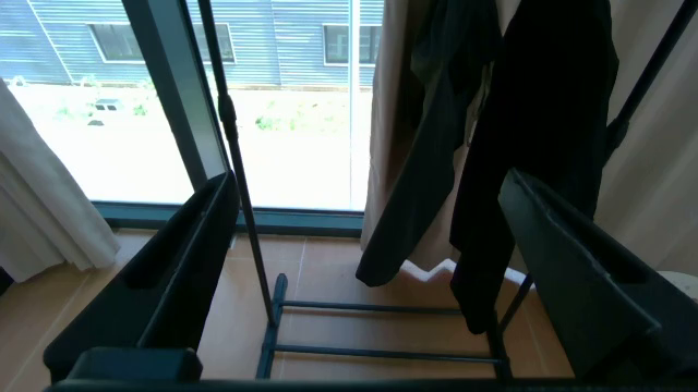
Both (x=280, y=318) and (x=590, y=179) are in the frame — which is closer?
(x=590, y=179)

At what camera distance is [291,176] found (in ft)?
5.014

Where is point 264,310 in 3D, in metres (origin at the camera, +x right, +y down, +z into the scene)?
(-0.296, 0.428, 1.308)

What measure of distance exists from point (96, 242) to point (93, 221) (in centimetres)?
8.8

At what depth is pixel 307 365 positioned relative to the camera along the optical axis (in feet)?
3.790

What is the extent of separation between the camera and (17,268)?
4.554 feet

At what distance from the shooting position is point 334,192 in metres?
1.579

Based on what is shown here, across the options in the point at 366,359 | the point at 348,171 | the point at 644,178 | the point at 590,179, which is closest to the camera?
the point at 590,179

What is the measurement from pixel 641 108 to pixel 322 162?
1024 millimetres

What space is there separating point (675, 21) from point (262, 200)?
1.431 m

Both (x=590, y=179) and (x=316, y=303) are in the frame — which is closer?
(x=590, y=179)

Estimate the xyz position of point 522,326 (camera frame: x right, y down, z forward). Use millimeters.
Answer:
(630, 463, 1238)

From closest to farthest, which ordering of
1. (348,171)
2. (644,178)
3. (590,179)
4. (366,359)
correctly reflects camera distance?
(590,179) → (644,178) → (366,359) → (348,171)

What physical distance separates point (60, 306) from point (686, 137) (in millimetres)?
2031

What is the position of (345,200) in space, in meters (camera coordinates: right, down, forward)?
(0.003, 0.025, 1.610)

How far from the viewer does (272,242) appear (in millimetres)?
1571

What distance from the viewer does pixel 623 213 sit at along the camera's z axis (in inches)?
39.19

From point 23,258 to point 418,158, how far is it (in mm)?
1639

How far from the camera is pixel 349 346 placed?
1.196 m

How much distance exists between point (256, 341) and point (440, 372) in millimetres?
619

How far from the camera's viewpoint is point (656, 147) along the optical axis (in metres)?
0.868

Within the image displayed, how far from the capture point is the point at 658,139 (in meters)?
0.858

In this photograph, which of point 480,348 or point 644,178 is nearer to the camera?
point 644,178
